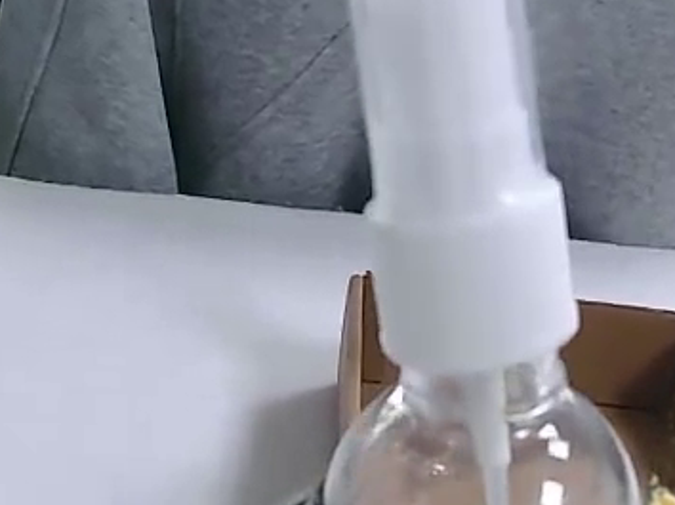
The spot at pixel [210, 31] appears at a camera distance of 49.8 centimetres.
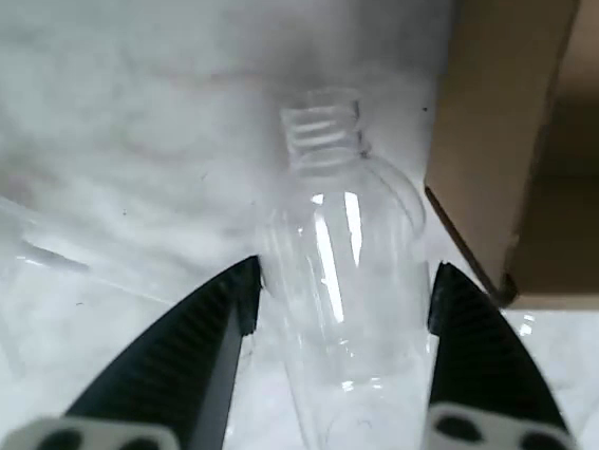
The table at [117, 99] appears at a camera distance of 12.7 centimetres.
